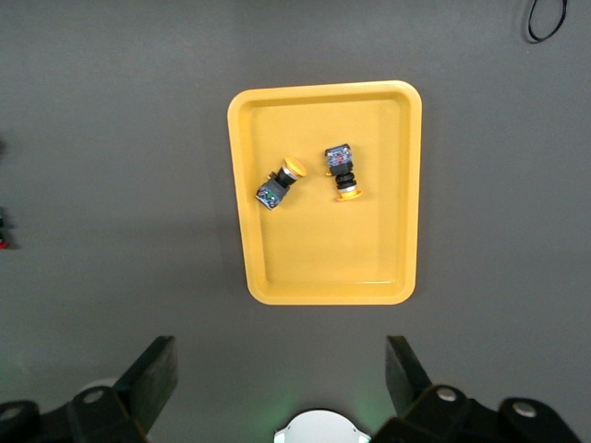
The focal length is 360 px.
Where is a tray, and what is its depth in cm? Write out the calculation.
Position in the image: (319, 249)
Edge pixels: (325, 85), (325, 304)
Apparent span = 304 - 85 = 219 px
Real span ~ 33.4 cm
Distance = focal length * real span / apparent span = 360 * 33.4 / 219 = 54.9 cm
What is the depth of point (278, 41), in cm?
49.4
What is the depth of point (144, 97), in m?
0.54
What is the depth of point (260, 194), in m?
0.53
